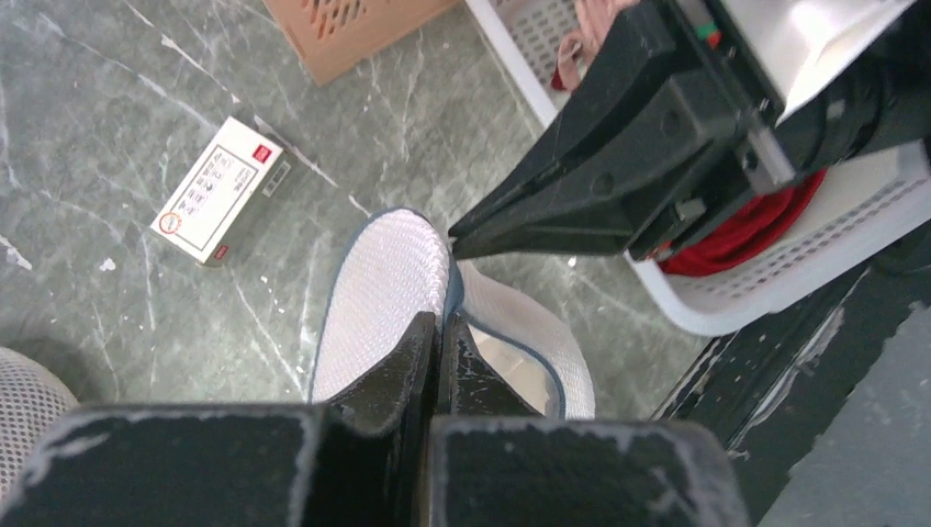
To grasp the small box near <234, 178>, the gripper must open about 6 cm.
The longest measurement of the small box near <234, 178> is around 11 cm.
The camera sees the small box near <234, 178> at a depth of 38 cm.
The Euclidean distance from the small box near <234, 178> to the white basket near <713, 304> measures 37 cm.
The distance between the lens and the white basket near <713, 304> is 32 cm.
